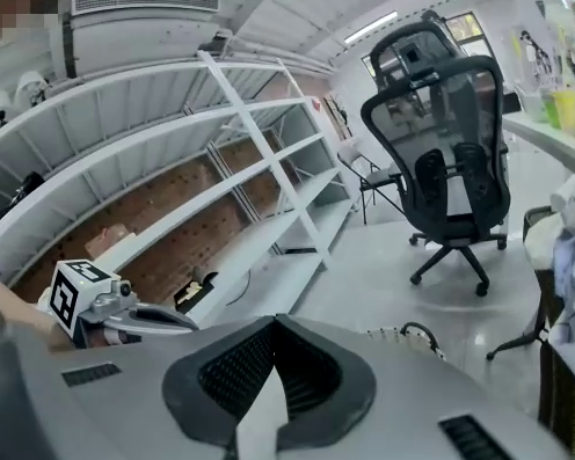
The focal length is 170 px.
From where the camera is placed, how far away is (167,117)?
1.13 meters

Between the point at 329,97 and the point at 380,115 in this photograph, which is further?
the point at 329,97

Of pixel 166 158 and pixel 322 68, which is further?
pixel 322 68

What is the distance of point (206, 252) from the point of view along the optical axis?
53.85 inches

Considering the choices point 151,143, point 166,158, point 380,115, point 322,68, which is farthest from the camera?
point 322,68

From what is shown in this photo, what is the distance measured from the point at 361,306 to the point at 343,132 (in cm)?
371.5

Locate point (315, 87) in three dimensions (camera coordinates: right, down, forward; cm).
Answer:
(68.8, -324.4, 334.5)

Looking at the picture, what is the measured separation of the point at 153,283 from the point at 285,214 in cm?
111.6

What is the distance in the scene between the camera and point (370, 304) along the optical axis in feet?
3.16

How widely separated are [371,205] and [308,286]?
49.99 inches

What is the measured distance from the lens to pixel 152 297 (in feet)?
3.37

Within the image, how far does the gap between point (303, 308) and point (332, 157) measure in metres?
1.57

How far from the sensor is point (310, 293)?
50.94 inches

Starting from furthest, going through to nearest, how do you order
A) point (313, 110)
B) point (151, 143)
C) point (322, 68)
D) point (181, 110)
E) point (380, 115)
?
point (322, 68) > point (313, 110) > point (181, 110) > point (151, 143) > point (380, 115)

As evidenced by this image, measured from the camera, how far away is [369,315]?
2.960ft

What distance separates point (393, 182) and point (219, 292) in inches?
59.50

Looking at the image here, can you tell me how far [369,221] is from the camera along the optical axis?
173.1cm

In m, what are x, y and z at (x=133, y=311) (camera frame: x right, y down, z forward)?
(-0.193, 0.104, 0.165)

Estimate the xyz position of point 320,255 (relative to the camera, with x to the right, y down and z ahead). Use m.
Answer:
(0.265, 0.204, 1.391)

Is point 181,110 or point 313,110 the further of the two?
point 313,110

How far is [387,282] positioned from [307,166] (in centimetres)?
161.1

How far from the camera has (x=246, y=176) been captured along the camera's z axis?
38.64 inches

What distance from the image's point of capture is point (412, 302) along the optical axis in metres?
0.82
